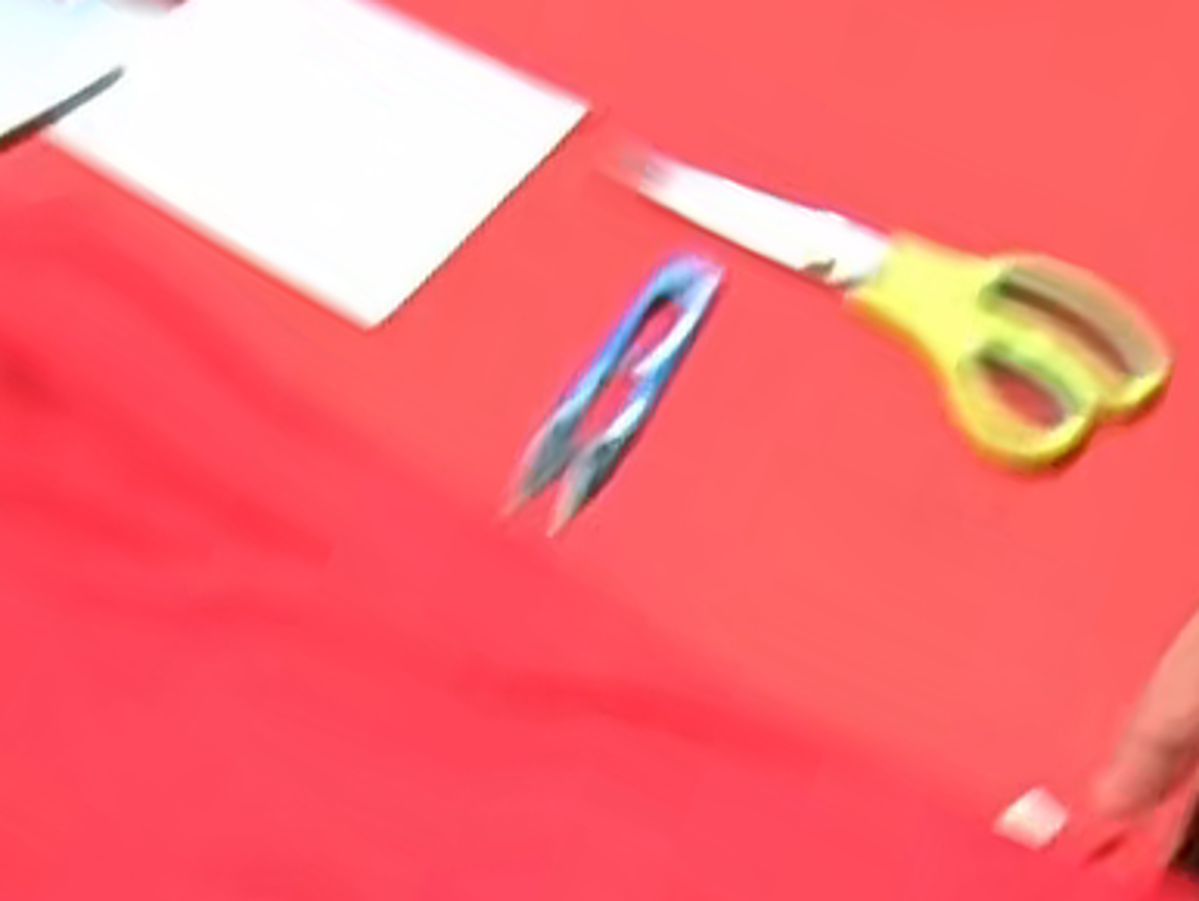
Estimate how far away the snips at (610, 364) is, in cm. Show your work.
Edge pixels: (721, 270), (549, 531)
Real size ~ 9.4 cm
Size in the image = sqrt((721 - 549)**2 + (531 - 270)**2) = 313 px
Focal length ~ 2070 px
Distance = focal length * real size / size in the image = 2070 * 9.4 / 313 = 62.2 cm
